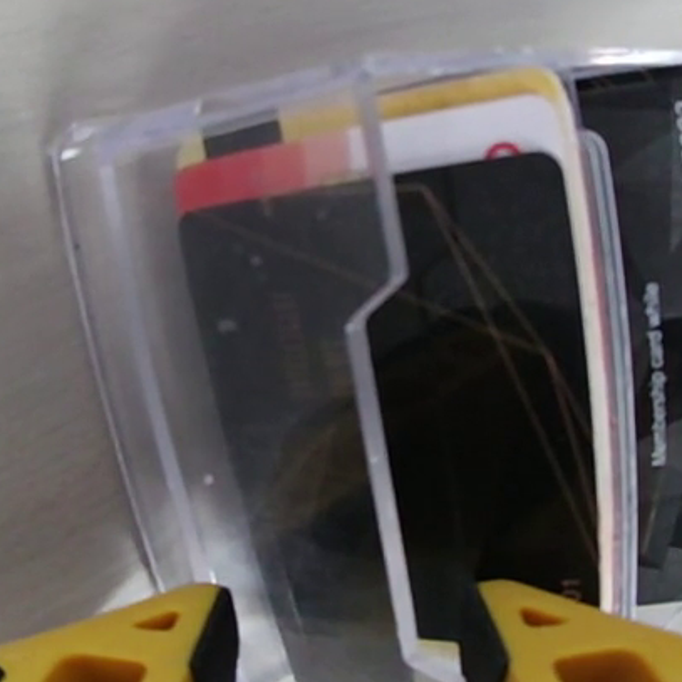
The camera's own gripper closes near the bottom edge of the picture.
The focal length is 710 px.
Relative move from jaws to the black card at x=664, y=121?

right by 0.045m, up by 0.065m, forward by 0.030m

